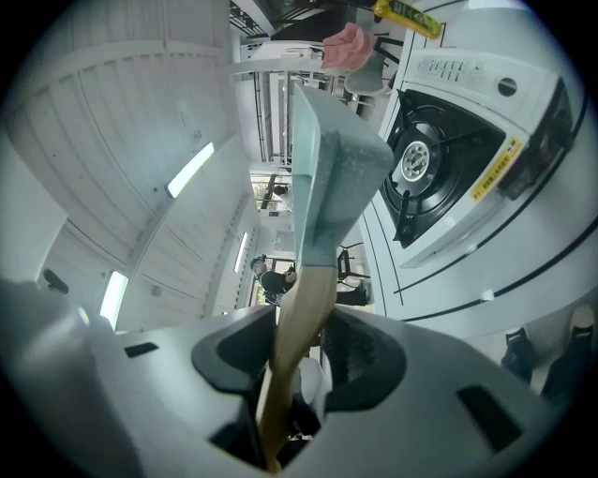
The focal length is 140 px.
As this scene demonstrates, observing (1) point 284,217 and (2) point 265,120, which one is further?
(1) point 284,217

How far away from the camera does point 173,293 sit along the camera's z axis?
1.72 meters

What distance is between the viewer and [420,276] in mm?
246

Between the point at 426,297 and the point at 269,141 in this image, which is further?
the point at 269,141

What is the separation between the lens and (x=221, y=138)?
2.49 meters

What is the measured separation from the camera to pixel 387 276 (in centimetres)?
36.6

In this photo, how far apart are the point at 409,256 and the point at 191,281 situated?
9.948ft

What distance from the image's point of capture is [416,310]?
0.24m

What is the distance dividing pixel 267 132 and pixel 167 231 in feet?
8.58

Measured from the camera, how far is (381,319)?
0.07 metres

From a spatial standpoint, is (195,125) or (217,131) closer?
(195,125)

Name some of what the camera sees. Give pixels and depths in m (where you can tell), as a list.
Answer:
- burner (426, 164)
- pan (328, 158): 0.068 m
- handle (300, 308)

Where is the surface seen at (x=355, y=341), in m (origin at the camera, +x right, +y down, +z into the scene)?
(0.033, 0.060, 0.068)

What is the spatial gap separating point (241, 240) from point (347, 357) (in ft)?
13.55

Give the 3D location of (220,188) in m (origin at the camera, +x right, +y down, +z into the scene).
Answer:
(-1.780, -1.141, 2.880)

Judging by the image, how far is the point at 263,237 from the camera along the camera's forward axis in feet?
15.81

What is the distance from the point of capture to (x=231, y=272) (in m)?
3.81

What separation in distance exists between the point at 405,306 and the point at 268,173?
6.08 metres
